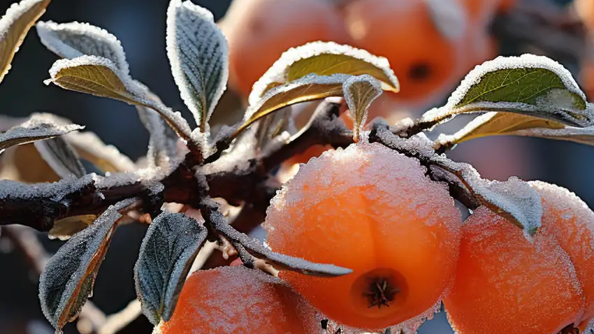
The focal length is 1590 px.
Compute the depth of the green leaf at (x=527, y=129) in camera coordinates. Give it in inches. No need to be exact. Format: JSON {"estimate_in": 13}
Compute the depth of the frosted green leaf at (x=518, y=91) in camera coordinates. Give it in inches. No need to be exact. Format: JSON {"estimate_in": 13}
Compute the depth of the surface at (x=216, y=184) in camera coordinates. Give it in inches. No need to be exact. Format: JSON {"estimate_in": 14}
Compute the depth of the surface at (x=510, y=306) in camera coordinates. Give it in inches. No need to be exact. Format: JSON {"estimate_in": 12}
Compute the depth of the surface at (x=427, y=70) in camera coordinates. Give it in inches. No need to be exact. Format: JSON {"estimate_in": 20}
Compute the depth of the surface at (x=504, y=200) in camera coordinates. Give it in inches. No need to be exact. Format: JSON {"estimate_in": 12}
